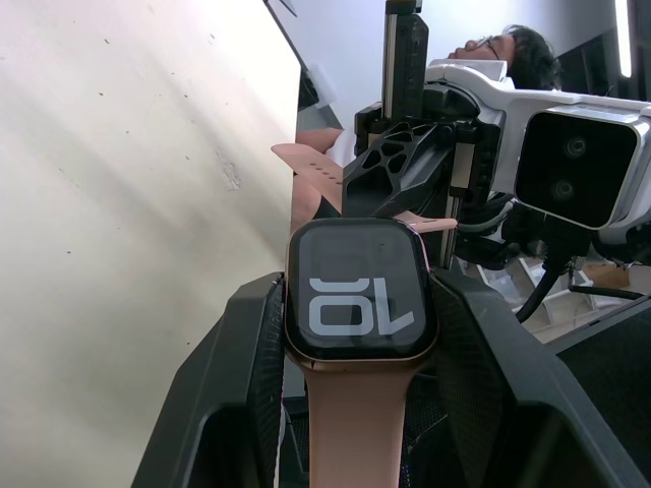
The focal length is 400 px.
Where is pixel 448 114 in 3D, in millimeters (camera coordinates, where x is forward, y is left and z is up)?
(171, -52, 55)

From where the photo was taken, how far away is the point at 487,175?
16.9cm

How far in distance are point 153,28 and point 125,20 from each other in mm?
23

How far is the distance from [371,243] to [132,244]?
9.9 cm

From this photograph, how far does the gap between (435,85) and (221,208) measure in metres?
0.12

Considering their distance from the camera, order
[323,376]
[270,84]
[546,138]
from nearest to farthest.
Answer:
[323,376]
[546,138]
[270,84]

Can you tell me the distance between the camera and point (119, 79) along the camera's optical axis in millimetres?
187

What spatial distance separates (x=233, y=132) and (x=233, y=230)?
8.4 centimetres

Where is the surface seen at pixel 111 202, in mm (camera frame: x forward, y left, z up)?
(151, 82, 16)

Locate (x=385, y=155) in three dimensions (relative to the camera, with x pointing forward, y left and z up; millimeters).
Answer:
(139, -21, 31)

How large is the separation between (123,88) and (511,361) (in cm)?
19.8

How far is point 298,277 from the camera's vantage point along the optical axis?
0.09 meters

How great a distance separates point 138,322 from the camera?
0.14 metres

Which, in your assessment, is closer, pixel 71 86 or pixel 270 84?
pixel 71 86

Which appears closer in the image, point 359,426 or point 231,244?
point 359,426

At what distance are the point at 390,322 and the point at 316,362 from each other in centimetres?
1.8

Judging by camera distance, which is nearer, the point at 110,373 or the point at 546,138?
the point at 110,373

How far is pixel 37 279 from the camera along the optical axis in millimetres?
116

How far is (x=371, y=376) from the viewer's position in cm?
9.1

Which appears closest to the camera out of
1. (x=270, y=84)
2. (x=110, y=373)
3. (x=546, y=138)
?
(x=110, y=373)

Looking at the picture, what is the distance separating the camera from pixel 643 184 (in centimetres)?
14.5

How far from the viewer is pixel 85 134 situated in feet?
0.51

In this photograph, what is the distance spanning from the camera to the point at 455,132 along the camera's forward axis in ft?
0.53
